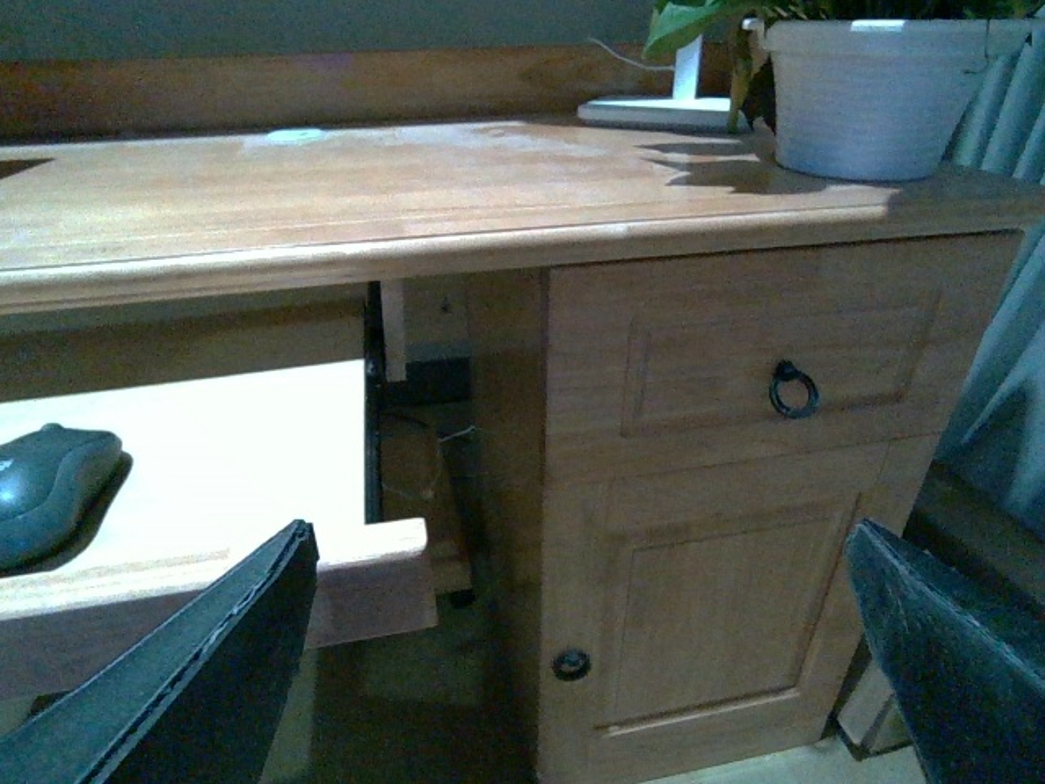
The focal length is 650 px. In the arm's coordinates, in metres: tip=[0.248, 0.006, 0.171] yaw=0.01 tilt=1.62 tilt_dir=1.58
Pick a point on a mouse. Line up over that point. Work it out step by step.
Mouse: at (49, 481)
Spot straight below the gripper: (572, 764)
Offset right in the picture ≈ -0.204 m
Offset up in the picture ≈ 0.140 m
Picture right, in the arm's axes = (cos(yaw), sin(yaw)) = (cos(0.01), sin(0.01)) = (1.000, 0.010)
Picture up, in the arm's axes = (-sin(yaw), cos(yaw)) = (-0.010, 1.000)
Move = offset right × picture right + offset up × picture up = -0.204 × (1.000, 0.010) + 0.140 × (-0.010, 1.000) = (-0.205, 0.138) m
Goal = tip + move = (0.248, 0.006) + (-0.205, 0.138) = (0.043, 0.144) m
Length of the move = √((-0.205)² + 0.138²) = 0.247 m
Lined up before the move (within 0.02 m)? 0.247 ≥ 0.02, so no
